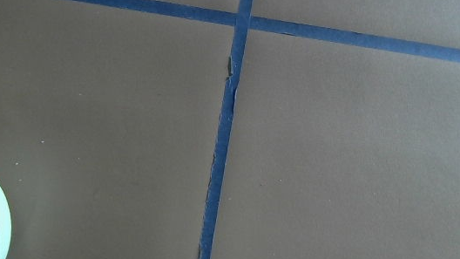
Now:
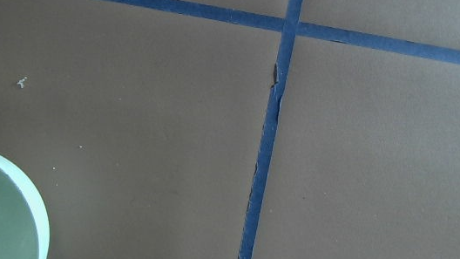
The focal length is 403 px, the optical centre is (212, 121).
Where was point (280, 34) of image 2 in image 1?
[233, 28]
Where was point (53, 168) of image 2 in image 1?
[16, 164]
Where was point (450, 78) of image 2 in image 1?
[396, 67]
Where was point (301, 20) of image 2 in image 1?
[252, 14]
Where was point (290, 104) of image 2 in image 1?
[245, 95]
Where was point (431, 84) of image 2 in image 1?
[378, 72]
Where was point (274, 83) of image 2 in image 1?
[229, 75]
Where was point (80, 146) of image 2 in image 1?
[42, 141]
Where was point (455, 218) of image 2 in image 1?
[405, 201]
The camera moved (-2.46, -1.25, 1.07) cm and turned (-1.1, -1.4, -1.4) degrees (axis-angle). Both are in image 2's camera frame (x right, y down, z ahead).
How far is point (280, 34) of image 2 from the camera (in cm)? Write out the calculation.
Match in image 1: (233, 28)
Lens distortion: small
Corrected for the turn = (233, 28) rotated by (1.1, 1.4, 1.4) degrees = (245, 20)
Shift in x = 245 - 280 = -35 px
Pixels from centre = 245 - 212 = 33 px
Depth = (focal length * move right - pixels from centre * move ahead) / shift = (403 * (-2.46) - 33 * 1.07) / (-35) = (-991.38 - 35.31) / (-35) = -1026.69 / (-35) = 29.3 cm
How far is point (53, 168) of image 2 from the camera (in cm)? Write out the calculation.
Match in image 1: (16, 164)
Lens distortion: small
Corrected for the turn = (16, 164) rotated by (1.1, 1.4, 1.4) degrees = (27, 151)
Shift in x = 27 - 53 = -26 px
Pixels from centre = 27 - 212 = -185 px
Depth = (focal length * move right - pixels from centre * move ahead) / shift = (403 * (-2.46) - (-185) * 1.07) / (-26) = (-991.38 - (-197.95)) / (-26) = -793.43 / (-26) = 30.5 cm
